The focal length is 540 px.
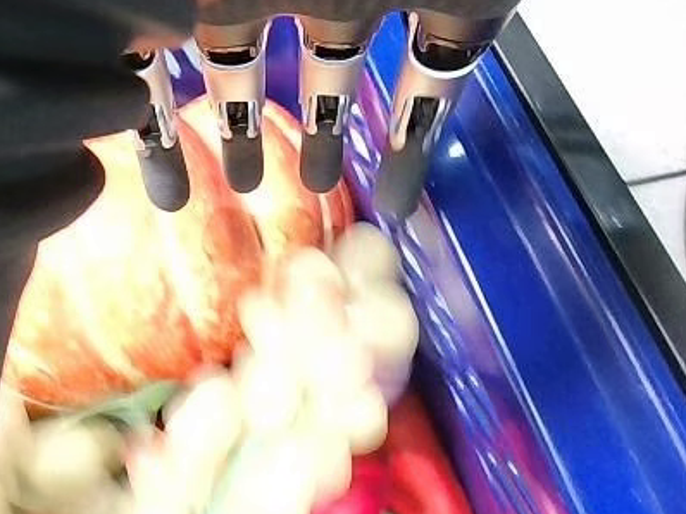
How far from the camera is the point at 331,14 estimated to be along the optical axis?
0.092 meters

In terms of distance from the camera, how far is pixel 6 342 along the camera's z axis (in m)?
0.063

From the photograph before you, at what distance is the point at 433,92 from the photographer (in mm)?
130

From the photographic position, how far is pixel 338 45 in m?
0.127

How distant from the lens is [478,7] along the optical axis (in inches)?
3.79

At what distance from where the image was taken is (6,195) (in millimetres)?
49

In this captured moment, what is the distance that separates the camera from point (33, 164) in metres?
0.052

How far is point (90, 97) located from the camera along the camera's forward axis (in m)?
0.054
